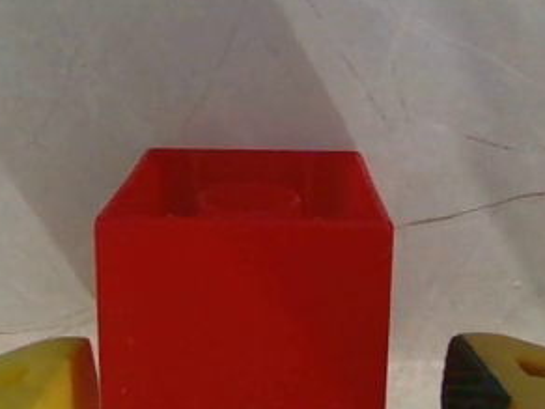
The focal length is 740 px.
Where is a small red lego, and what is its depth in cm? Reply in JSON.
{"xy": [245, 260], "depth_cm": 7.6}
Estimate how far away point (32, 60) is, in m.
0.106
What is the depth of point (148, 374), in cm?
7.9
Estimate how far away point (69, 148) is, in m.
0.108
